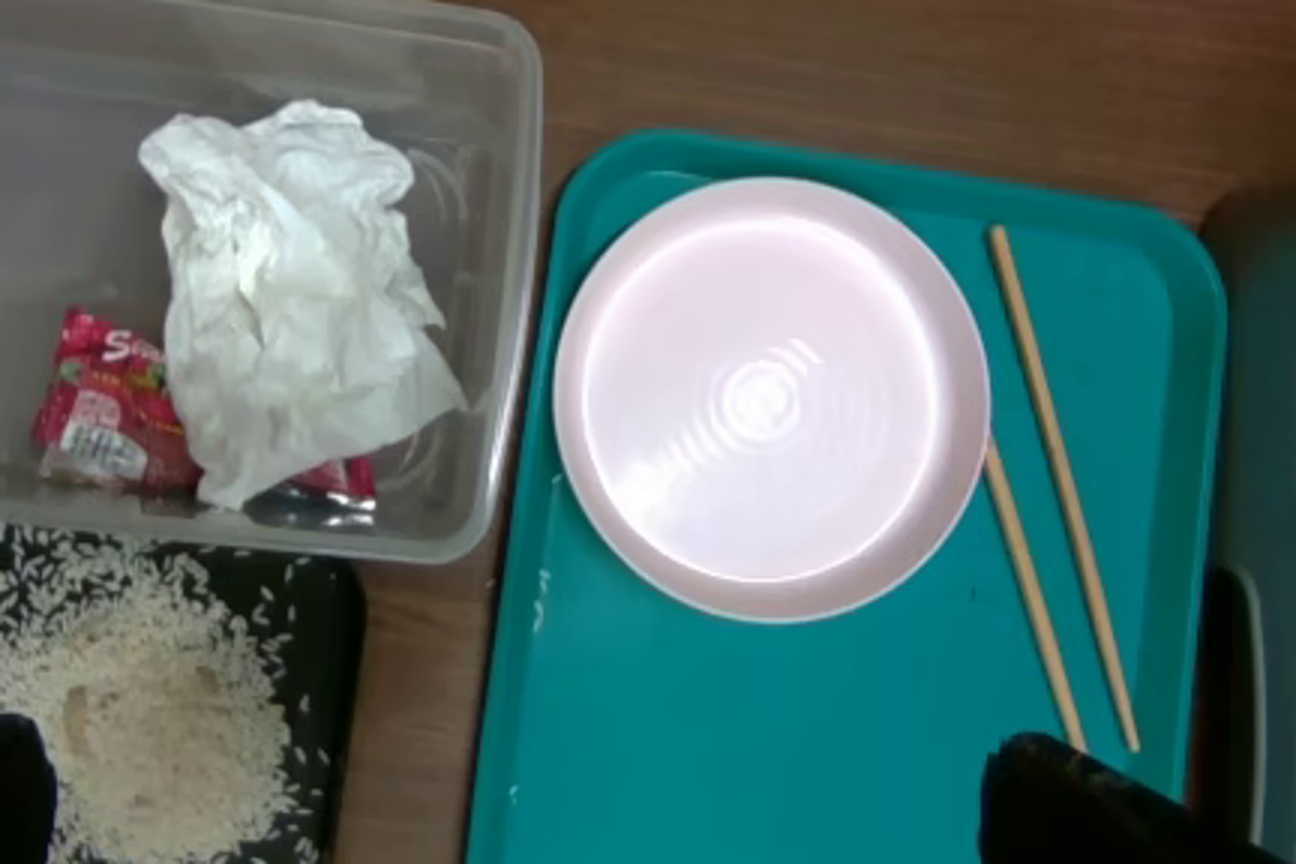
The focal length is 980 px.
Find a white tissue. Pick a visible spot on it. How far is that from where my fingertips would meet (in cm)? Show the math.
Where the fingertips would meet: at (512, 771), depth ≈ 9.5 cm
White tissue: at (310, 376), depth ≈ 37.5 cm
Forward = object depth - fingertip depth = 37.5 - 9.5 = 28.0 cm
Right of the fingertips ≈ -8.1 cm
Down from the fingertips ≈ -5.3 cm
Distance = √(forward² + right² + down²) = √(28.0² + (-8.1)² + (-5.3)²) = 29.6 cm
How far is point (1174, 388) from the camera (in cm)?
43.7
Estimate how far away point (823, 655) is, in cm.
42.3
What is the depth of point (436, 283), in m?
0.419
